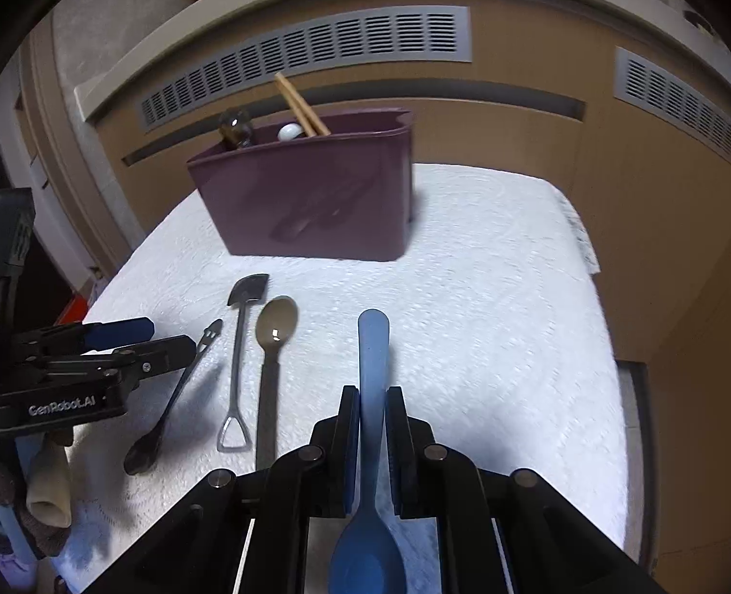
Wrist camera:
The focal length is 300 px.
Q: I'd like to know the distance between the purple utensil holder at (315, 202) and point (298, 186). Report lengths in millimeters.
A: approx. 18 mm
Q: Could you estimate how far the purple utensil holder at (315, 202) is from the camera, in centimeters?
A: approx. 20.6 cm
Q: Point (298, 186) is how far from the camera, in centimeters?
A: approx. 19.8 cm
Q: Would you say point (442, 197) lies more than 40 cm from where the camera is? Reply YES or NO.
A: NO
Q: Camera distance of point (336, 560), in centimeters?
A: approx. 7.6 cm
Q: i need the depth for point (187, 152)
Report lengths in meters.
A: approx. 0.437 m
